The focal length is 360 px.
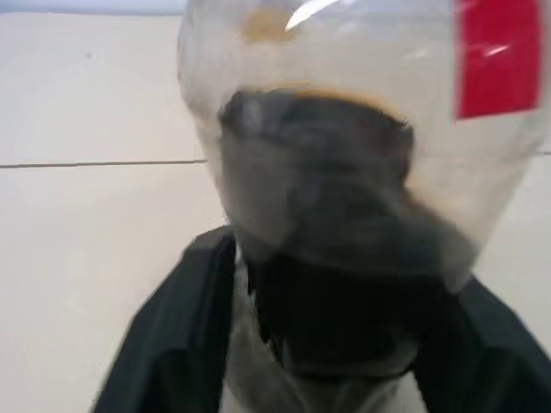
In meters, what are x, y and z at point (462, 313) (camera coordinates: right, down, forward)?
(0.035, 0.020, 0.066)

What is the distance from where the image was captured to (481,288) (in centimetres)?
7.5

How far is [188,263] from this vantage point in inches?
2.92

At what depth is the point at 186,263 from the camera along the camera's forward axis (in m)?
0.074

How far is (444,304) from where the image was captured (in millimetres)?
69

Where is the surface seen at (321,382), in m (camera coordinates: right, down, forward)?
(0.009, 0.035, 0.072)

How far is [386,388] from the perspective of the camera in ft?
0.253

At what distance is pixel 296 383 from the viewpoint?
0.073 m

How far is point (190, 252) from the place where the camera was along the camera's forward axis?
0.255ft

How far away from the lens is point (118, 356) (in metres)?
0.064

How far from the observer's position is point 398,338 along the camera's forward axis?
0.227 feet

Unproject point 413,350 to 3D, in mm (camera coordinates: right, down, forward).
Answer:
(28, 30, 73)
